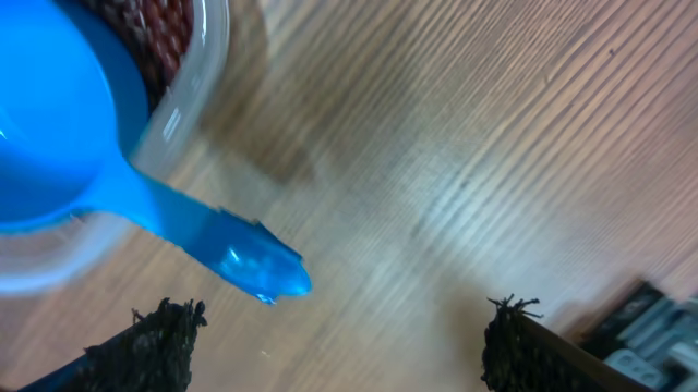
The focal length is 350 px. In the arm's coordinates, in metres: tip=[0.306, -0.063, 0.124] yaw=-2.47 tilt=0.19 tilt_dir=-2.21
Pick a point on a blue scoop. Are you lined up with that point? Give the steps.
Blue scoop: at (73, 98)
Going straight down, the gripper lands at: (307, 171)
Error right in the picture ≈ -0.102 m
Error up in the picture ≈ 0.050 m
Picture right, in the arm's axes = (cos(yaw), sin(yaw)) = (cos(-2.47), sin(-2.47)) = (-0.783, -0.622)
Picture up, in the arm's axes = (-sin(yaw), cos(yaw)) = (0.622, -0.783)
Move = error right · picture right + error up · picture up = -0.102 · (-0.783, -0.622) + 0.050 · (0.622, -0.783) = (0.111, 0.024) m
Target = tip + move = (0.306, -0.063) + (0.111, 0.024) = (0.417, -0.039) m
Distance to move = √(0.111² + 0.024²) = 0.114 m
Lined up (within 0.02 m)? 0.114 ≥ 0.02, so no
